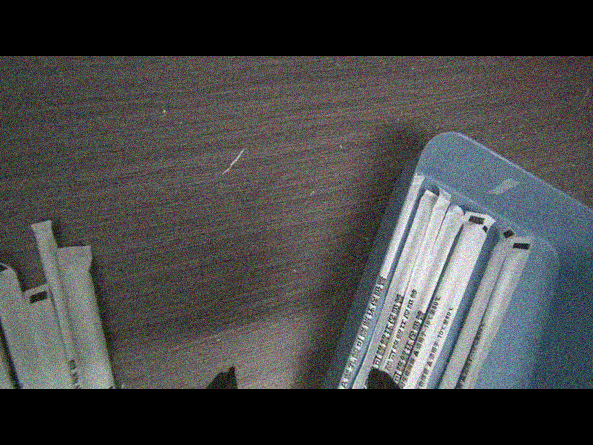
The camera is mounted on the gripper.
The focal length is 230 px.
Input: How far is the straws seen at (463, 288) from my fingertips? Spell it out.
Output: Six inches.
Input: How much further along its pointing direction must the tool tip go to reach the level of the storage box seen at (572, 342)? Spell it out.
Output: Three inches.
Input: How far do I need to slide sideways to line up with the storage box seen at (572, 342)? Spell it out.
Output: Right by nine inches.
